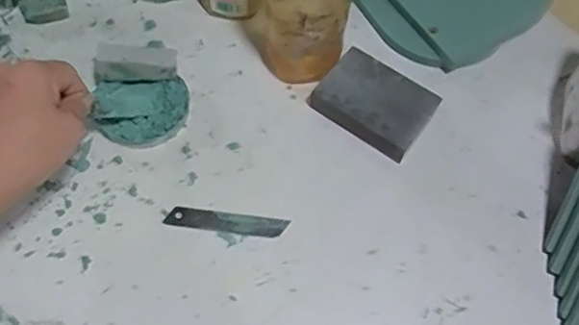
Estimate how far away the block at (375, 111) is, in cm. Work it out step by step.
Edges: (328, 73), (421, 132)
Actual span ≈ 10.1 cm
Apparent span = √((421 - 328)² + (132 - 73)²) = 110 px
Focal length ≈ 570 px
Distance = focal length · actual span / apparent span = 570 · 10.1 / 110 = 52.3 cm
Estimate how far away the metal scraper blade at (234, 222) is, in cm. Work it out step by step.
Edges: (167, 215), (284, 229)
Actual span ≈ 9.8 cm
Apparent span = √((284 - 167)² + (229 - 215)²) = 118 px
Distance = focal length · actual span / apparent span = 570 · 9.8 / 118 = 47.3 cm
